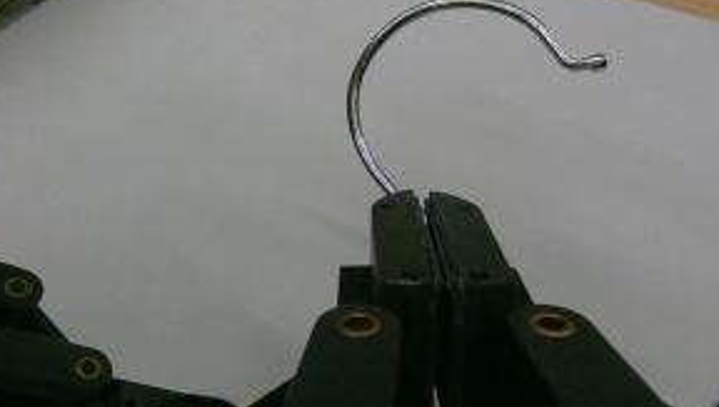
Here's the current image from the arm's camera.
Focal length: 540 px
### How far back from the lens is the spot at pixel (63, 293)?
~18.8 cm

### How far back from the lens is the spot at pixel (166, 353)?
~17.3 cm

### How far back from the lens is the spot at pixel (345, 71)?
~24.6 cm

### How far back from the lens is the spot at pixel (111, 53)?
~26.1 cm

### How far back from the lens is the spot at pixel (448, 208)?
~9.9 cm

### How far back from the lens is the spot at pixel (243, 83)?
~24.5 cm

